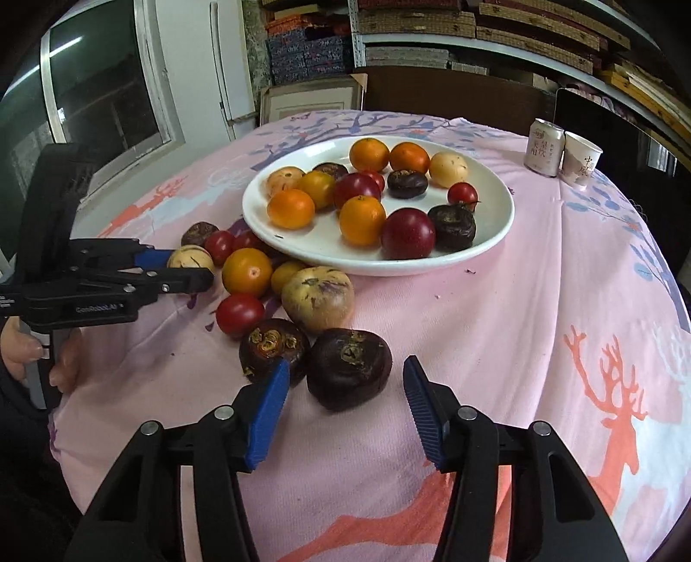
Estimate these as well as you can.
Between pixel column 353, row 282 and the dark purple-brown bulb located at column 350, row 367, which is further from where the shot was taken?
pixel column 353, row 282
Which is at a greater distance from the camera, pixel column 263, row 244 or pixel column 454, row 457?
pixel column 263, row 244
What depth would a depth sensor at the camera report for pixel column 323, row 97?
1069 millimetres
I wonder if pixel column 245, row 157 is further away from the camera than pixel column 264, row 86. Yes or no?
no
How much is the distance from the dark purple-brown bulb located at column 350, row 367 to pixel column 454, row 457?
72 millimetres
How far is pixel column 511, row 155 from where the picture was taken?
361 millimetres
